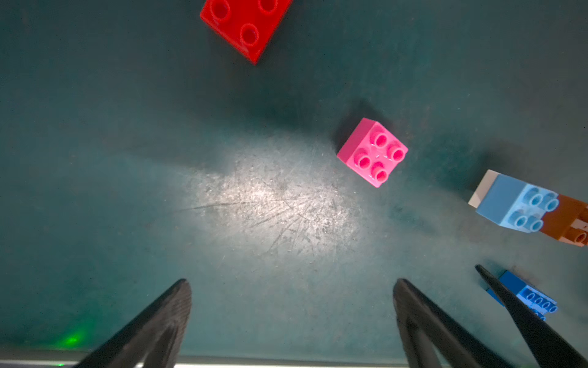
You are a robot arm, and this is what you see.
### To get the blue brick @ (515,205) closer to the gripper, should someone slide it right or left in the camera image?
[A] left
[B] right
[A]

### Seen from the camera, does reaching the blue brick @ (515,205) from its left put the hand between the pink square brick @ (372,151) and the blue brick @ (515,205)?
[A] yes
[B] no
[A]

